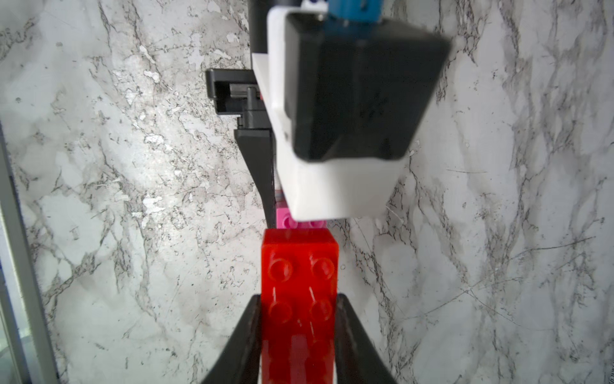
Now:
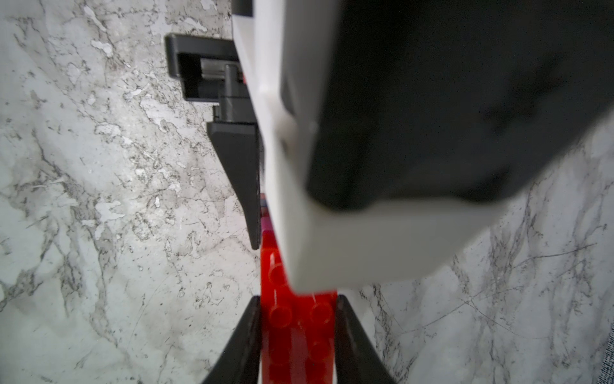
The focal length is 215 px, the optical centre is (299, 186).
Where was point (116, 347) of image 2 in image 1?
[155, 320]
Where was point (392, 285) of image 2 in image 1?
[393, 273]
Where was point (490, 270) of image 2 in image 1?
[487, 261]
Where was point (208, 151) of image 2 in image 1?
[231, 154]
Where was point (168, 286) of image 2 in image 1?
[198, 269]
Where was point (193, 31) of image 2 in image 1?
[220, 59]
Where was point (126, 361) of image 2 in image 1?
[163, 333]
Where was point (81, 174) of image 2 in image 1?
[133, 175]
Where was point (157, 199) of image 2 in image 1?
[191, 195]
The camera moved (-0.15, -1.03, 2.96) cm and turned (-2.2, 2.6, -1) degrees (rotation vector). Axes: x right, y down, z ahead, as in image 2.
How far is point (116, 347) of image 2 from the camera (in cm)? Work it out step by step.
Match in image 1: (155, 320)
Lens distortion: small, but non-square pixels can throw off triangulation
Depth ≈ 16.6 cm
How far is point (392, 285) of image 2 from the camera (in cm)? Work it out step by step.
Match in image 1: (393, 273)
Lens distortion: small
Corrected for the turn = (393, 273) rotated by (2.2, -2.6, 1) degrees = (379, 264)
Shift in y = 264 - 285 = -21 px
Pixels from centre = 264 - 186 = 78 px
Depth = (focal length × move down - pixels from centre × move ahead) / shift = (215 × (-1.03) - 78 × 2.96) / (-21) = (-221.45 - 230.88) / (-21) = -452.33 / (-21) = 21.5 cm
